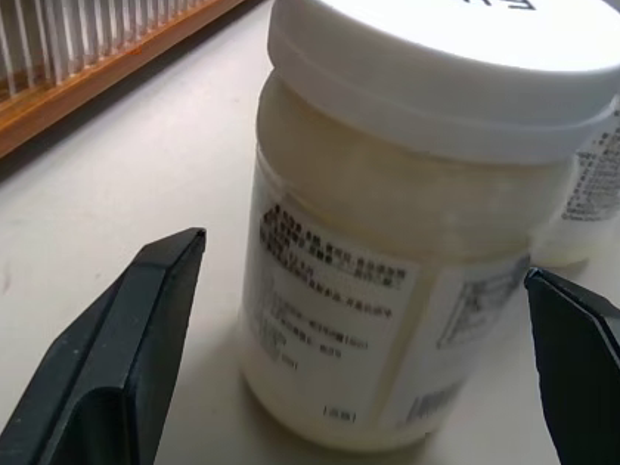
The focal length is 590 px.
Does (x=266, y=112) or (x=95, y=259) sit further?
(x=95, y=259)

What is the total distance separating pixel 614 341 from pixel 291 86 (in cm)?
6.1

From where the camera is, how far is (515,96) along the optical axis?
7.5cm

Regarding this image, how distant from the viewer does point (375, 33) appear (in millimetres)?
75

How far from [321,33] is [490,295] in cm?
5.4

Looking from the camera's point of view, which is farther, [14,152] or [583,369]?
[14,152]

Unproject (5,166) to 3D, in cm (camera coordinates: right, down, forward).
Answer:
(-10.2, -2.2, 19.7)

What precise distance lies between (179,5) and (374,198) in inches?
8.50

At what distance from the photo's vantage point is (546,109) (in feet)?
0.25

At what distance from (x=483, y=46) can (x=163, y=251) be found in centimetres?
6.0

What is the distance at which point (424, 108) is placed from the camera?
7.7 cm

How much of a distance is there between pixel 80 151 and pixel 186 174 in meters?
0.04

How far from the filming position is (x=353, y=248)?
0.305ft

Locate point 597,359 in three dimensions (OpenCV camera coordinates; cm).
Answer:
(4.3, 1.9, 8.5)

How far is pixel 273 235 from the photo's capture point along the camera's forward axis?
0.10 meters

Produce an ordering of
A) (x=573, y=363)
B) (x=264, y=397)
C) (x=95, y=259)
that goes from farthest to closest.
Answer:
(x=95, y=259) → (x=264, y=397) → (x=573, y=363)

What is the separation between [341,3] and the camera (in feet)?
0.26

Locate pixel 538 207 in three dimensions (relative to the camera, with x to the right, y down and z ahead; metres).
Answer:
(0.036, -0.004, 0.090)

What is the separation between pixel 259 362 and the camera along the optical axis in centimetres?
12.6

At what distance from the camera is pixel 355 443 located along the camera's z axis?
12.5 centimetres

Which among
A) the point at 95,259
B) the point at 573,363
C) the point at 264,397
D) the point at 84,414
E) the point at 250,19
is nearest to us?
the point at 84,414

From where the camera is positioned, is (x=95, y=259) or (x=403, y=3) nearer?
(x=403, y=3)
